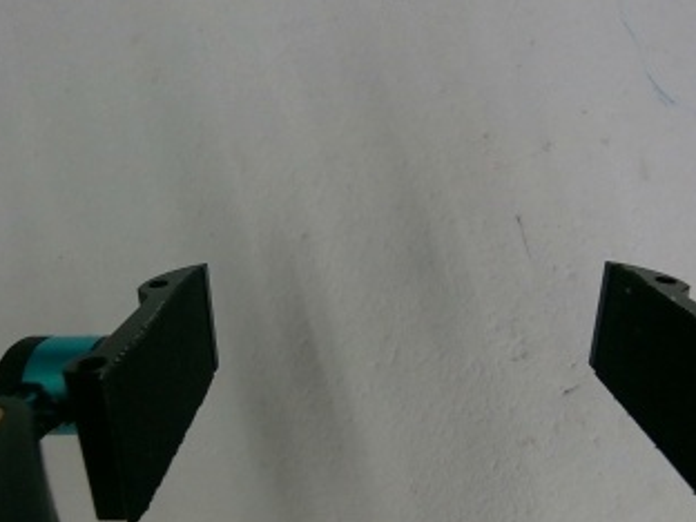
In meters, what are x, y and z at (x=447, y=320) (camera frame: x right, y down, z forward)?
(0.032, 0.019, 0.156)

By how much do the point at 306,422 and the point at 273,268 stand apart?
0.159ft

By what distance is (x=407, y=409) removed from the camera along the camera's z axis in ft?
0.50

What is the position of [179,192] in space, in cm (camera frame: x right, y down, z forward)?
(-5.2, -2.1, 15.0)

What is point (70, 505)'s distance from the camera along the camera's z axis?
14.1 cm

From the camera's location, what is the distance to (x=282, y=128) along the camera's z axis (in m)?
0.15

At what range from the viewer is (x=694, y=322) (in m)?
0.07

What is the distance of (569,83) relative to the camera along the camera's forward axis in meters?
0.17

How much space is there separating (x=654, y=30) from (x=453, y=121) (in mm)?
84

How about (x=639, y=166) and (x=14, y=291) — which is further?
(x=639, y=166)

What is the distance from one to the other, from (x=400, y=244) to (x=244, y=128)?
6.2 cm

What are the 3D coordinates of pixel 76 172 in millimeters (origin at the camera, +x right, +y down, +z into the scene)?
(-82, -27, 147)

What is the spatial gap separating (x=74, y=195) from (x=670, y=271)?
0.20 m

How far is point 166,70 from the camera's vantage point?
152mm

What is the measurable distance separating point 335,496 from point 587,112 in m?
0.15

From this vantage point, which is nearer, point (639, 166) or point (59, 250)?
point (59, 250)

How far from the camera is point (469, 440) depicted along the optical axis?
155mm

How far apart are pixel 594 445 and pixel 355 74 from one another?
145mm

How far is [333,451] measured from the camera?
0.15 m

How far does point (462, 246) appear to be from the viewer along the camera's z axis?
159 mm
